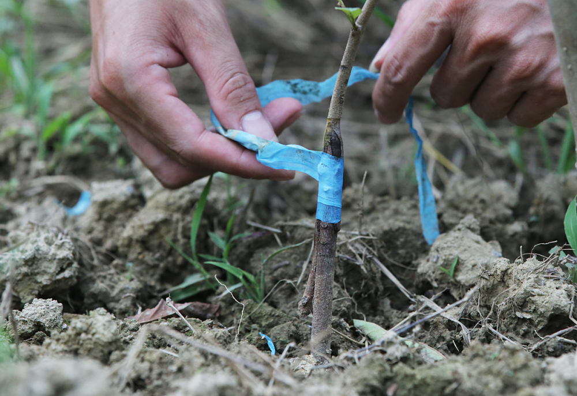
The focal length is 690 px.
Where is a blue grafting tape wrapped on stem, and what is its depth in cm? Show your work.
Position in the image: (323, 159)
Endpoints: (210, 113), (435, 213)
Size in the image = sqrt((435 - 210)^2 + (213 - 113)^2) = 246 px
True size: about 11.9 cm
Depth = focal length * true size / size in the image = 690 * 11.9 / 246 = 33.4 cm
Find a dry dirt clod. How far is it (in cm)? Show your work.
Position in the image: (485, 211)
Endpoints: (447, 185), (527, 237)
Size in the image = sqrt((527 - 447)^2 + (237 - 185)^2) = 95 px
True size: about 5.8 cm
Depth = focal length * true size / size in the image = 690 * 5.8 / 95 = 42.1 cm
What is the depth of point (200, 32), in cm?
35.9
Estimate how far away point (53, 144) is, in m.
0.53
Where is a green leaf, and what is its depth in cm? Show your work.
Position in the image: (381, 334)
Endpoints: (352, 321), (442, 358)
Size in the image = sqrt((442 - 352)^2 + (358 - 321)^2) = 97 px
True size: about 4.5 cm
Depth = focal length * true size / size in the image = 690 * 4.5 / 97 = 32.0 cm
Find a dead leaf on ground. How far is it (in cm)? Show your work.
Position in the image: (182, 308)
Endpoints: (126, 318), (217, 308)
Size in the image = sqrt((217 - 126)^2 + (318 - 308)^2) = 92 px
True size: about 4.7 cm
Depth = focal length * true size / size in the image = 690 * 4.7 / 92 = 35.2 cm
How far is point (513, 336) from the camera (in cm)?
30.6
